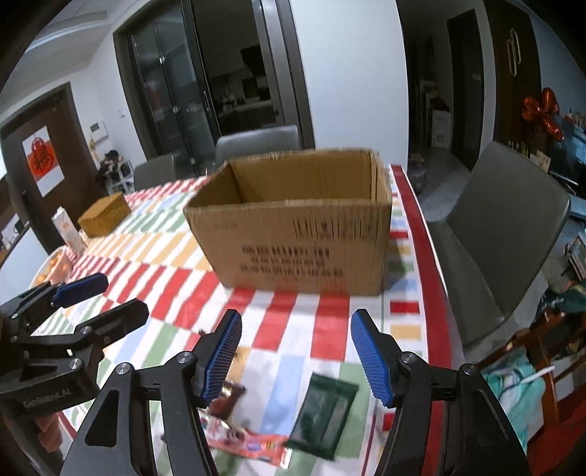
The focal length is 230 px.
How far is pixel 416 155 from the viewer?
5.986 ft

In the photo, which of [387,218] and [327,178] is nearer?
[387,218]

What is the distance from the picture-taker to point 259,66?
2.669m

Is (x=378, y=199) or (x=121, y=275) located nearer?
(x=378, y=199)

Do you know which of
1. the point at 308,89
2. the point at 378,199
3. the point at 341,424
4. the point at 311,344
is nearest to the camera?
the point at 341,424

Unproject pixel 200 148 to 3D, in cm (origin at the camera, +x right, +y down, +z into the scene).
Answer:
(-81.4, -87.9, 164.6)

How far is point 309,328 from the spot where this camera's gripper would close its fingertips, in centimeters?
15.5

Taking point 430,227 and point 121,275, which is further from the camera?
point 430,227

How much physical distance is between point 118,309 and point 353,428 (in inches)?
9.04

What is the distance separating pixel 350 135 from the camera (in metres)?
1.225

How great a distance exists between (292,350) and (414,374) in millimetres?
208

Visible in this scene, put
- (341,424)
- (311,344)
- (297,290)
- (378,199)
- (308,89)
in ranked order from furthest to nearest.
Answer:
(308,89), (297,290), (378,199), (311,344), (341,424)

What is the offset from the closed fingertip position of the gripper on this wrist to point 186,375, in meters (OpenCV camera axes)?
(-0.042, 0.009, -0.061)

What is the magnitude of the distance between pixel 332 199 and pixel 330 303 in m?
0.165

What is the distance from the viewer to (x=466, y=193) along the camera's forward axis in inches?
22.27

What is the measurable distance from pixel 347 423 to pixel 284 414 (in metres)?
0.068

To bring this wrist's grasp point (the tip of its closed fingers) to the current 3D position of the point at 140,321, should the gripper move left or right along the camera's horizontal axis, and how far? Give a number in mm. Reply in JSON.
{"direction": "left", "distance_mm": 100}

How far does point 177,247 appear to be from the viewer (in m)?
0.454

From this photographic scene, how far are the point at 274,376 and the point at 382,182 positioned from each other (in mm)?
254

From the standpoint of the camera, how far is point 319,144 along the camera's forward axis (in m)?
1.317

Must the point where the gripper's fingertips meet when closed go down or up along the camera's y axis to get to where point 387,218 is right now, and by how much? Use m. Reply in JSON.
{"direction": "up", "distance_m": 0.067}

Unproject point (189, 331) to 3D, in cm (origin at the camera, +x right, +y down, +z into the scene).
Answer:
(-15.5, 11.6, 29.0)

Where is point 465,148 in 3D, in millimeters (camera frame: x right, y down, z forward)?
(2212, -1360, 2108)

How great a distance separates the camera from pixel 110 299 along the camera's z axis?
36.3cm

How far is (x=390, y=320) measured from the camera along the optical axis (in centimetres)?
25.8

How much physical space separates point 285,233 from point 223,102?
407.5cm

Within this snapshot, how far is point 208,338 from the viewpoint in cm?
9.1
